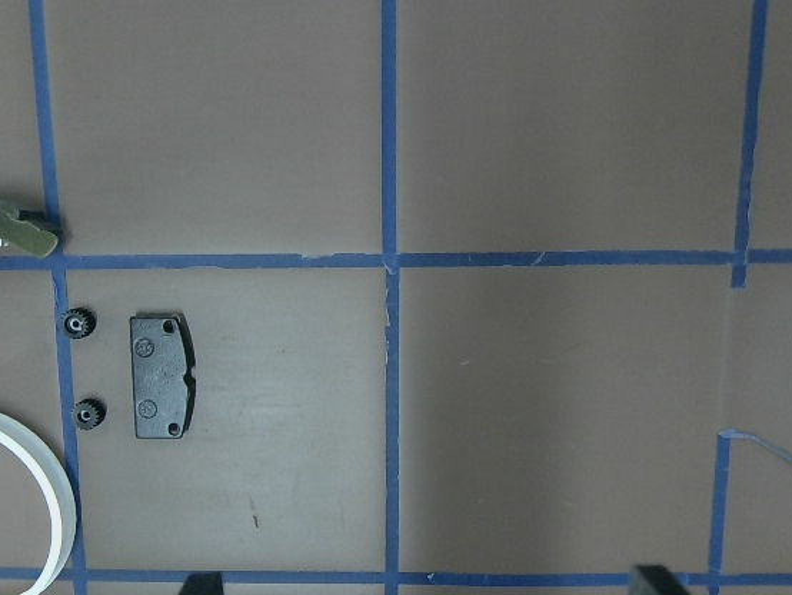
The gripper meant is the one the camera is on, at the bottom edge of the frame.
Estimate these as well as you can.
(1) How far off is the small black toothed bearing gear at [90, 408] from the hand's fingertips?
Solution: 39.0 centimeters
